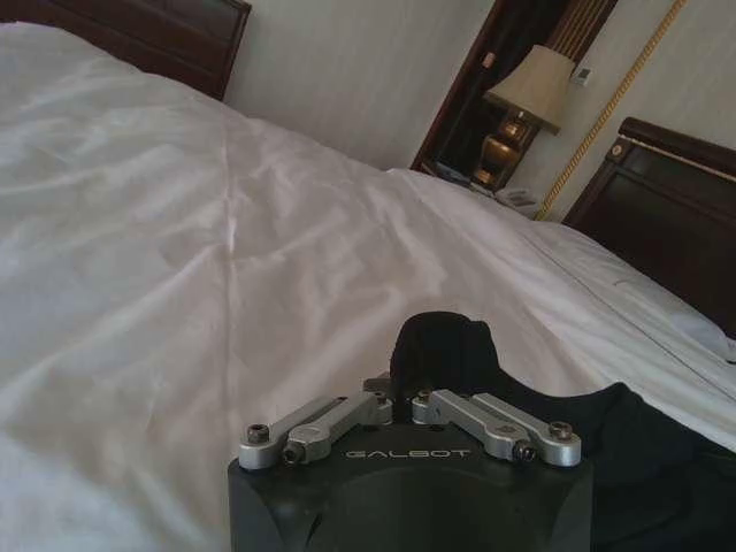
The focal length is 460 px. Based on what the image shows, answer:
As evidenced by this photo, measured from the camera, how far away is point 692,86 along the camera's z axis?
183.4 cm

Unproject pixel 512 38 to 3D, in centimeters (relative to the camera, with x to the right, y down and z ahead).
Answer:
(100.6, -172.6, 318.7)

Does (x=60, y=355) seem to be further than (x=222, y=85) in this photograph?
No

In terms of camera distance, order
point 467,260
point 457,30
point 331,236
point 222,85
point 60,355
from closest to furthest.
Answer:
point 60,355, point 331,236, point 467,260, point 222,85, point 457,30

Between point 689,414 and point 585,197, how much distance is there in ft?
5.237

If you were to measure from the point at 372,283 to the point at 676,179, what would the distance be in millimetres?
1660

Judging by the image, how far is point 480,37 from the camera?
3241mm

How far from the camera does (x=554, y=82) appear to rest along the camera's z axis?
2.192 m

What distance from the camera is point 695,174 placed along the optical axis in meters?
1.706

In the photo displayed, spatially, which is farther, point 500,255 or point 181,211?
point 500,255

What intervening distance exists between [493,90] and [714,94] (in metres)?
0.932

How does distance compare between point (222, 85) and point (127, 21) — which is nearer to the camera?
point (127, 21)

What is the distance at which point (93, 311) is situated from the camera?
38.3 centimetres

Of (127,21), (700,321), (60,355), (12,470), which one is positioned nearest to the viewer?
(12,470)

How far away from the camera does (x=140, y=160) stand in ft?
2.260

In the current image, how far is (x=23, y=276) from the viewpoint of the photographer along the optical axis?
378 mm

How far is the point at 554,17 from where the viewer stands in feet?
9.904

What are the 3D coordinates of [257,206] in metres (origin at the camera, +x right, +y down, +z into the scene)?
(-0.184, -0.123, 0.735)

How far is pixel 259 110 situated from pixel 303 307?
9.741 ft

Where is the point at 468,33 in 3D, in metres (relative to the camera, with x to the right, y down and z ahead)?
(0.722, -1.825, 3.311)

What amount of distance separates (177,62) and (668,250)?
255.5cm

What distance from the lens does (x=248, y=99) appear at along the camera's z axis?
3115 millimetres

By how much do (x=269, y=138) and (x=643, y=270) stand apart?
153.1 cm
